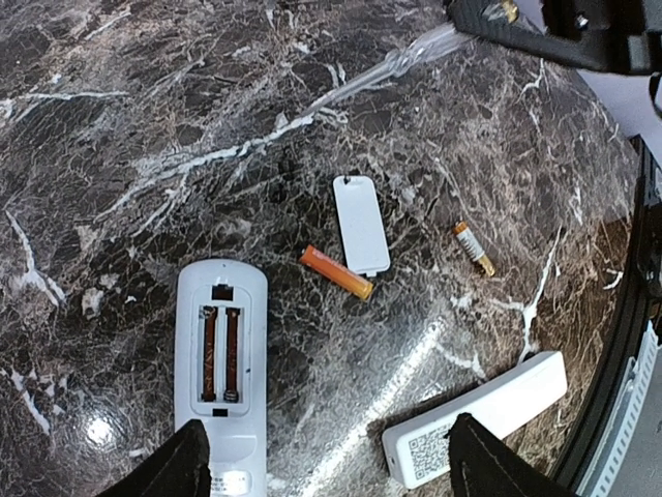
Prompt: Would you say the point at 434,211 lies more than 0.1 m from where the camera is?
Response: Yes.

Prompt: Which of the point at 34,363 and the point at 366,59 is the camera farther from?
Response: The point at 366,59.

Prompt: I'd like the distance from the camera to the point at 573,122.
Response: Approx. 0.335 m.

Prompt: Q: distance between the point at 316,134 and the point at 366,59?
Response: Approx. 0.092 m.

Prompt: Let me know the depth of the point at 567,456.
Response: Approx. 0.218 m.

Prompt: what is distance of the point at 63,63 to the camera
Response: Approx. 0.182 m.

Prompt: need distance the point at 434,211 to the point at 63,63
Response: Approx. 0.287 m.

